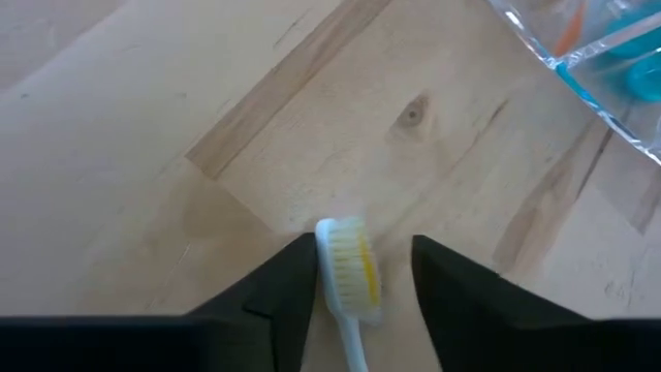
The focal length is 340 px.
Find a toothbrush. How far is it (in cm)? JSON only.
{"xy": [347, 265], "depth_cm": 9.7}
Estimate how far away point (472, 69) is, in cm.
13.1
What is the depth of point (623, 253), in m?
0.150
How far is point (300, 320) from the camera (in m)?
0.084
